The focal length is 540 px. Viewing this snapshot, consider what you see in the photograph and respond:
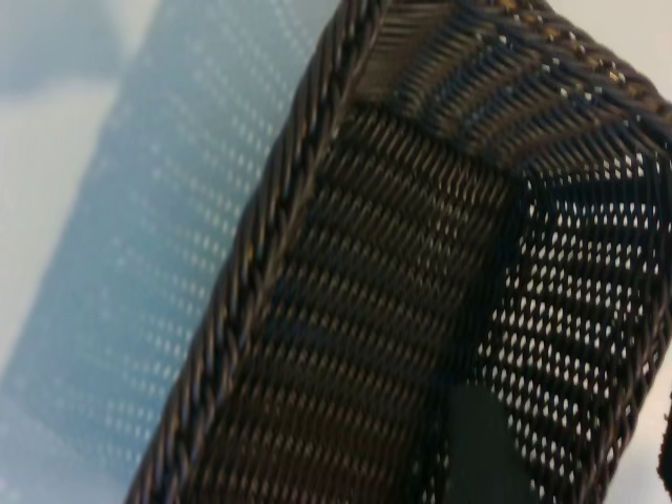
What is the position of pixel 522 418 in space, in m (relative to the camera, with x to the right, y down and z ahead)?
(0.088, 0.088, 0.267)

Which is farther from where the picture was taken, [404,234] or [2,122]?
[404,234]

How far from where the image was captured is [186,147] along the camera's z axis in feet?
0.825

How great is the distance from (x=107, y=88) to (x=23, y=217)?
0.065 meters

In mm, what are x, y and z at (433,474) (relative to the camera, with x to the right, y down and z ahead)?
(49, 129, 299)

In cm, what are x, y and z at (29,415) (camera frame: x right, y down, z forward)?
(-13.9, 7.9, 24.3)

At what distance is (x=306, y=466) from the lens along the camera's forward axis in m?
0.277

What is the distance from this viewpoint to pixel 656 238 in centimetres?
24.5

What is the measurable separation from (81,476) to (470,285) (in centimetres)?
21.5

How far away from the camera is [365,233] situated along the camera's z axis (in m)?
0.273

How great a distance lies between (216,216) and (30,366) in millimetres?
104

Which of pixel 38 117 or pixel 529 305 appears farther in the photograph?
pixel 529 305

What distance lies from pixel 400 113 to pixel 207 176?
99 mm

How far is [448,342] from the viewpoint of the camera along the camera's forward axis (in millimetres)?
298

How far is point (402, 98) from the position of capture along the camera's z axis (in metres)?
0.262

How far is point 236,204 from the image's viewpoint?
0.868ft

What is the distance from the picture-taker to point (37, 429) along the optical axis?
245 millimetres

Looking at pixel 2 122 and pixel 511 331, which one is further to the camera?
pixel 511 331

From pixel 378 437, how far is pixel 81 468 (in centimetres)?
14.5

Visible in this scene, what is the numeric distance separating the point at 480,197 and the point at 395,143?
2.30 inches

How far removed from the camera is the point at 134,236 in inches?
9.80
